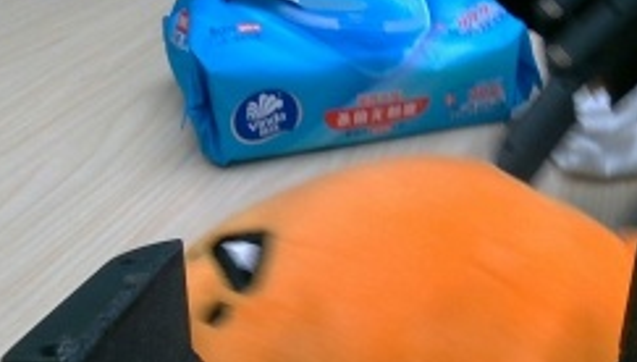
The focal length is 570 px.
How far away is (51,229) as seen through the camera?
0.29 metres

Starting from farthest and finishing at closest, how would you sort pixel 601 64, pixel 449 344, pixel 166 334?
1. pixel 601 64
2. pixel 449 344
3. pixel 166 334

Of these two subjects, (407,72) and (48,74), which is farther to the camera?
(48,74)

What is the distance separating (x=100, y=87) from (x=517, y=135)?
30.2cm

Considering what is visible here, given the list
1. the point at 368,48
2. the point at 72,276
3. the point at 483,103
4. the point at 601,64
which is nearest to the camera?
the point at 601,64

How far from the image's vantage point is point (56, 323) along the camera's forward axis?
7.0cm

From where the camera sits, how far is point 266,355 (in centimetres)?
12.1

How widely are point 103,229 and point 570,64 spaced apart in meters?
0.22

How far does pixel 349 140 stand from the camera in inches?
12.84

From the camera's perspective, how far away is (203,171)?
321 mm

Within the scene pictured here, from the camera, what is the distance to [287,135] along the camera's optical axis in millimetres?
311

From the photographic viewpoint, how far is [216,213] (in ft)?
0.96

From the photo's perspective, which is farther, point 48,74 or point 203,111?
point 48,74

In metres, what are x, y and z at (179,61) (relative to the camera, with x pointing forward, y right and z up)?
(0.323, -0.075, 0.064)

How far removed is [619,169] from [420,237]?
225mm

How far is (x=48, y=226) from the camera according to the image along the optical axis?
0.946 ft

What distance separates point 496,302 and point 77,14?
0.47 metres

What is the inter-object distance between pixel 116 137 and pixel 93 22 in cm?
17.5

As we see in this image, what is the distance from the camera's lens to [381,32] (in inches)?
12.39

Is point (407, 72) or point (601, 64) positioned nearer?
point (601, 64)

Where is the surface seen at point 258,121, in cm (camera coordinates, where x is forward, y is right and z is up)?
(30.3, -3.1, 3.0)

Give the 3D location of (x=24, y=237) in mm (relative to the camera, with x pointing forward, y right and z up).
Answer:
(283, -142, -28)

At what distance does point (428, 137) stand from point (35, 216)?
218 millimetres
